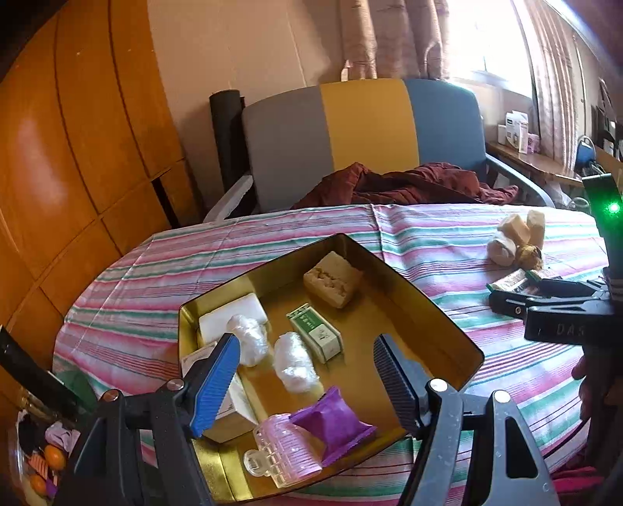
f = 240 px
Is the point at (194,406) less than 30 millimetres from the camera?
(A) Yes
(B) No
(B)
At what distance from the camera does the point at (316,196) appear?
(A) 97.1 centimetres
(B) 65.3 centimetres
(B)
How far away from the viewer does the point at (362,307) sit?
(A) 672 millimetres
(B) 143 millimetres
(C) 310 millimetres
(C)
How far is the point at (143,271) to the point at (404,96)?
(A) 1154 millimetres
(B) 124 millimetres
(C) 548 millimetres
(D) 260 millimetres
(A)
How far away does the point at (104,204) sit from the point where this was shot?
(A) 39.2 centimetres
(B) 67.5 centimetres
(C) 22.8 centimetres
(B)
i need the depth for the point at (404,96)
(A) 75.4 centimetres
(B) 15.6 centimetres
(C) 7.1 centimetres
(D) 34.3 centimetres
(A)
